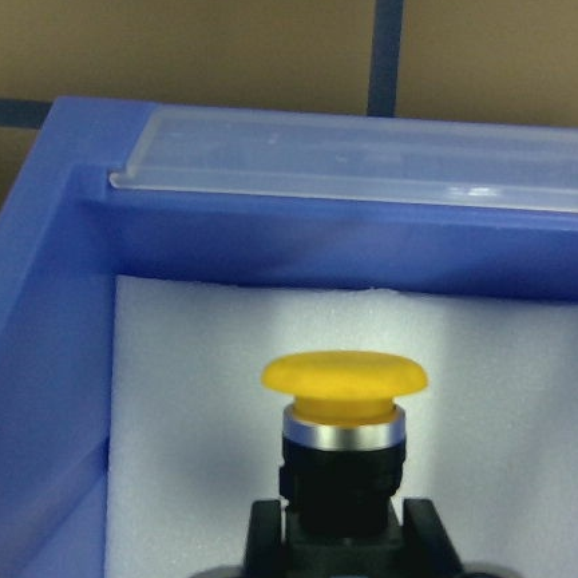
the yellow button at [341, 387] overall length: 0.037 meters
